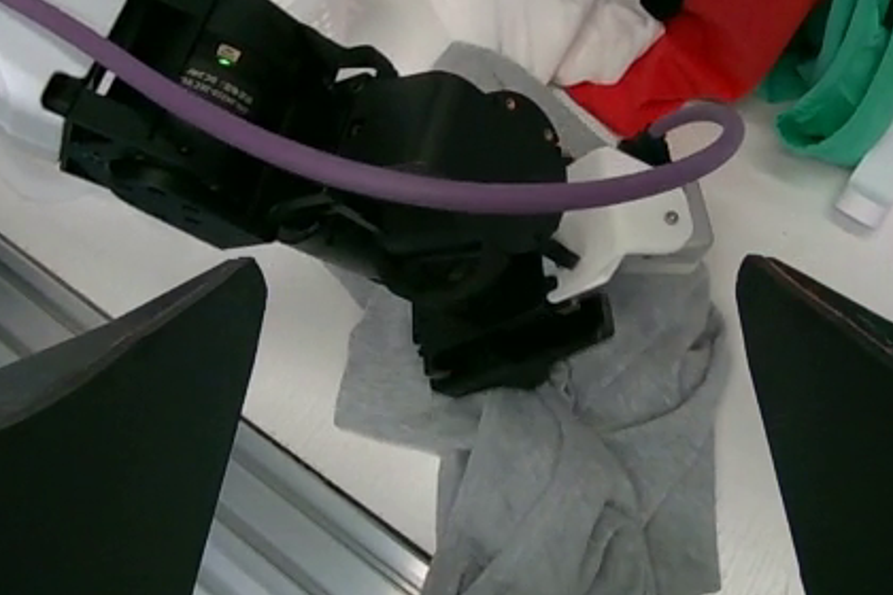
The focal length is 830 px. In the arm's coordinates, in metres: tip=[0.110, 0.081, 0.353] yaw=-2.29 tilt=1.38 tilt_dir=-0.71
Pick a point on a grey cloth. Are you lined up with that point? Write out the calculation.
Grey cloth: pixel (575, 511)
Spot straight below the gripper: (556, 496)
Offset right in the picture ≈ 0.009 m
Offset up in the picture ≈ -0.007 m
Picture right, in the arm's axes = (cos(yaw), sin(yaw)) = (cos(-2.29), sin(-2.29)) = (-0.659, -0.752)
Picture up, in the arm's axes = (-sin(yaw), cos(yaw)) = (0.752, -0.659)
Move = offset right × picture right + offset up × picture up = 0.009 × (-0.659, -0.752) + (-0.007) × (0.752, -0.659) = (-0.011, -0.002) m
New position = tip + move = (0.110, 0.081) + (-0.011, -0.002) = (0.099, 0.079) m
Distance to move = √((-0.011)² + (-0.002)²) = 0.011 m
Lined up (within 0.02 m)? 0.011 < 0.02, so yes
